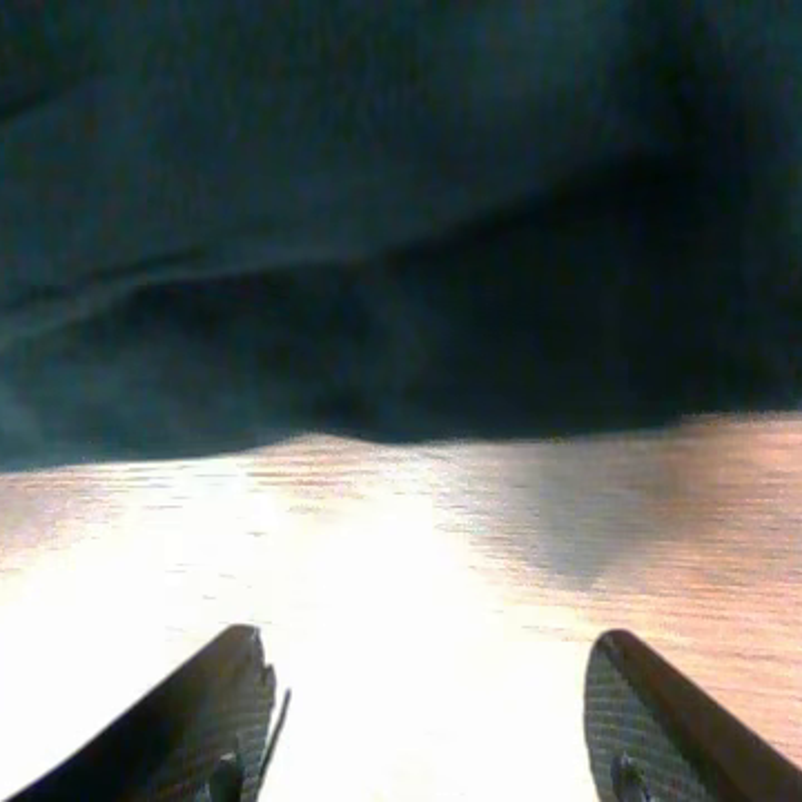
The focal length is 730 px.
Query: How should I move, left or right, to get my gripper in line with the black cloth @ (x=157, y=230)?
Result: left
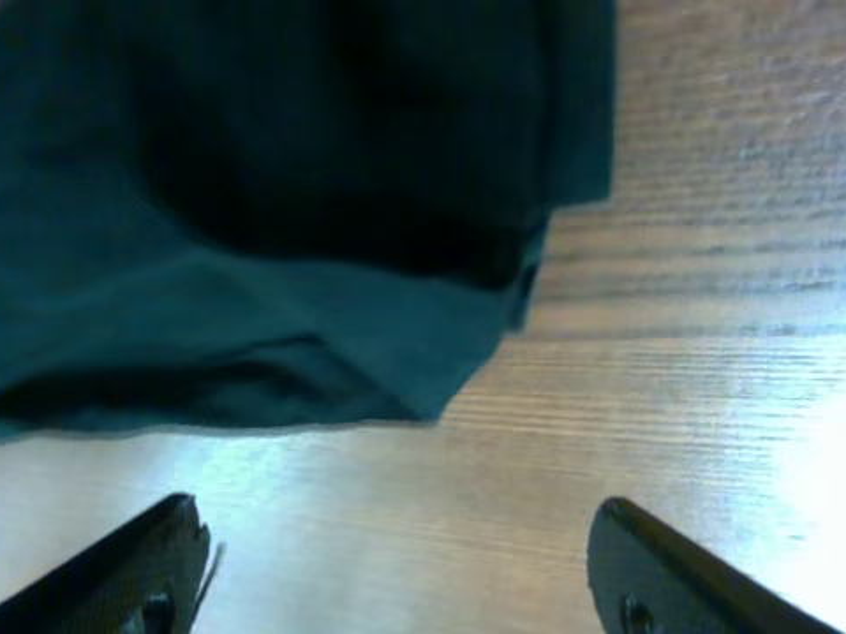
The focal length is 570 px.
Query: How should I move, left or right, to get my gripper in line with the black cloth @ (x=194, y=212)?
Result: left
